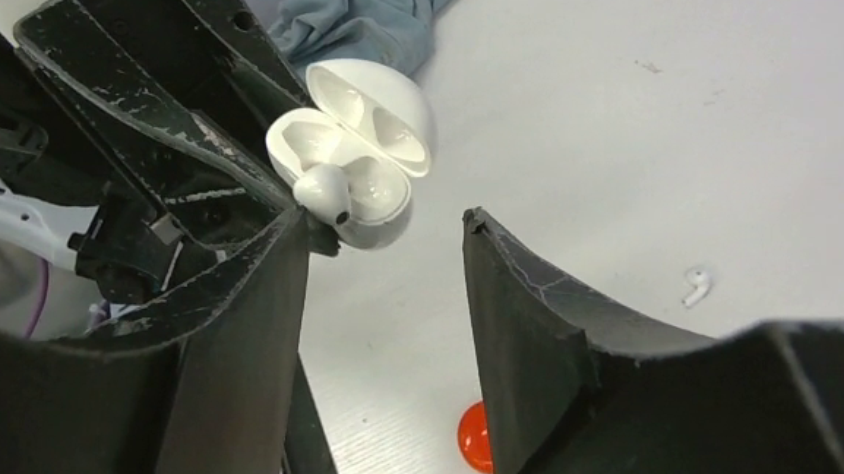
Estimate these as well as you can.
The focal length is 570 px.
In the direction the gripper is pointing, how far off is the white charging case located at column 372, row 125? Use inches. 0.9
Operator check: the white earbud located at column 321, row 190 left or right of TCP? left
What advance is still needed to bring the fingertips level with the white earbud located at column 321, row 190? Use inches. 0.3
